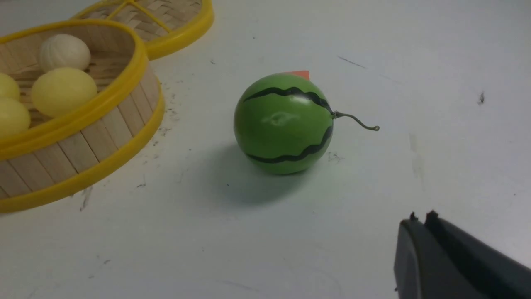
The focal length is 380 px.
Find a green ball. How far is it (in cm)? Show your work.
Location: (284, 116)
Edges: (248, 87), (318, 158)
Apparent size = √((318 - 248)² + (158 - 87)²) = 100 px
Real size ≈ 7.2 cm
Distance = focal length · real size / apparent size = 380 · 7.2 / 100 = 27.4 cm
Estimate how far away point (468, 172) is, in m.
0.28
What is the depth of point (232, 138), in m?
0.34
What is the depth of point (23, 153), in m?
0.28
